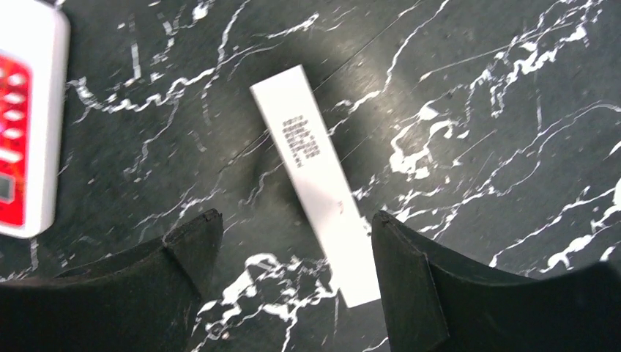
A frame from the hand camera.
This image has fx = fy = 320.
How big is the sideways gap from the hand to the white bar at 283,93, and which way?
=> left: 0.6 centimeters
Along the gripper's forward direction, how far do the fingertips have left to the white bar at 283,93?
=> 6.2 centimeters
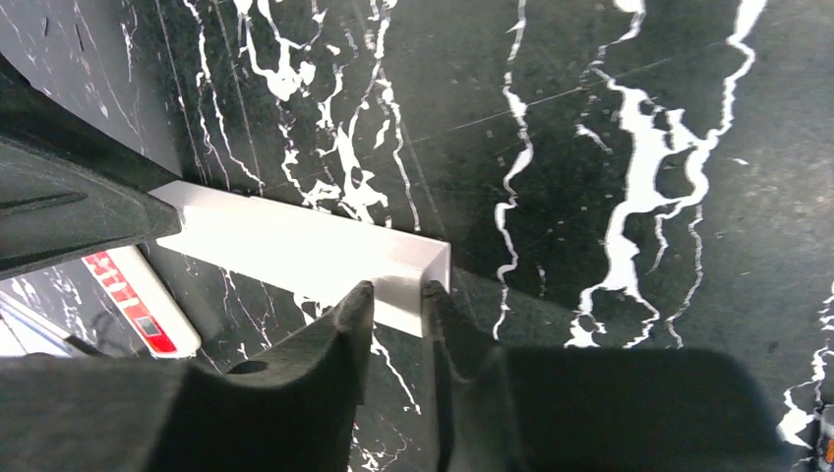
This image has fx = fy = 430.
How big is the sideways gap from the hand to the white bar at 311,251, and which way?
=> left: 3.2 centimeters
Along the gripper's forward direction, how far do the fingertips have left to the white bar at 311,251?
=> 1.8 centimeters
